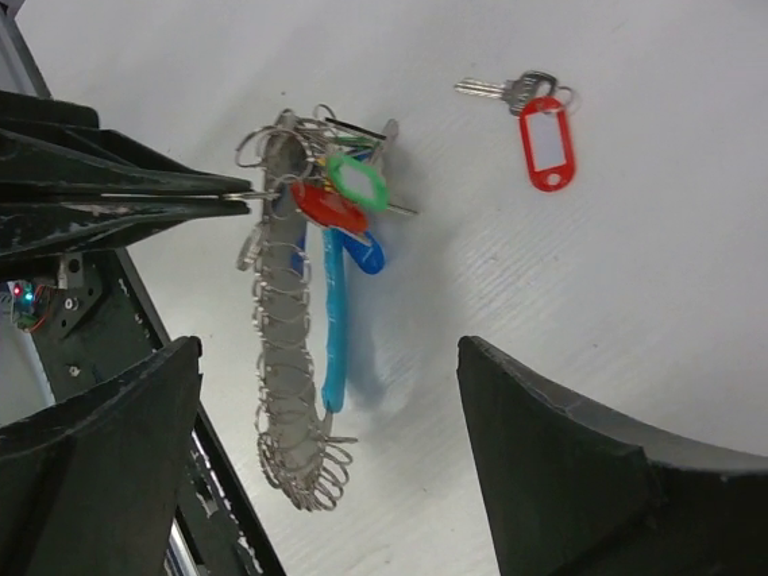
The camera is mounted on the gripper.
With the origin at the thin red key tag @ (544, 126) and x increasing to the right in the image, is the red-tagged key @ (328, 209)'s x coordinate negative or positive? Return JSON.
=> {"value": "negative"}
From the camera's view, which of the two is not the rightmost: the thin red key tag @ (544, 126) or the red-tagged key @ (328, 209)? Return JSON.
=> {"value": "the red-tagged key"}
